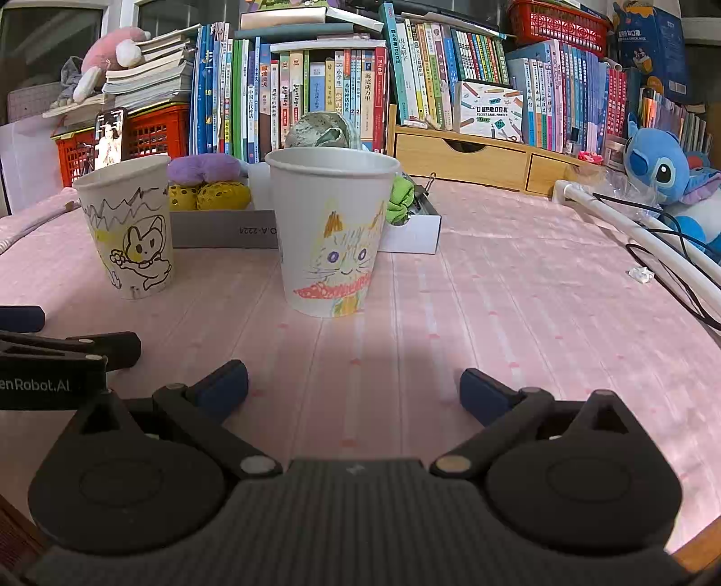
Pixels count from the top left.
Prompt: Would you say point column 303, row 375 is behind point column 116, row 308, depth-wise, from the camera's view?
Response: no

Prompt: Point column 316, row 130 is how far from the camera?
Response: 27.3cm

Prompt: I'm trying to figure out if point column 212, row 521 or point column 524, row 78 is closer to the camera. Which?
Response: point column 212, row 521

Prompt: What depth would a depth sensor at the camera report for point column 408, row 116?
Response: 53.8cm

Prompt: Range to point column 430, row 37?
Response: 47.5cm

